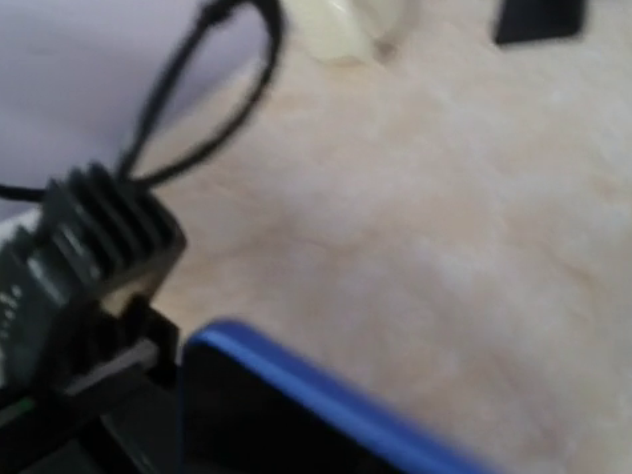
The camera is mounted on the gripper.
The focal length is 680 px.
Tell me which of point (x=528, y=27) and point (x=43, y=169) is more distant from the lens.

Point (x=43, y=169)

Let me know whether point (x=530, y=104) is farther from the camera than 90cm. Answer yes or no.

No

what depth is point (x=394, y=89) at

51.6cm

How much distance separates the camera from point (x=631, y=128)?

38.6cm

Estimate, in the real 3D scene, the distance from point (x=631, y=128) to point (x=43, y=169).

55.6cm

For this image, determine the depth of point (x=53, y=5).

58.6cm

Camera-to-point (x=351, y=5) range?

51.4cm

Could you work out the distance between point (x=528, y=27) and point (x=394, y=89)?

11.3cm

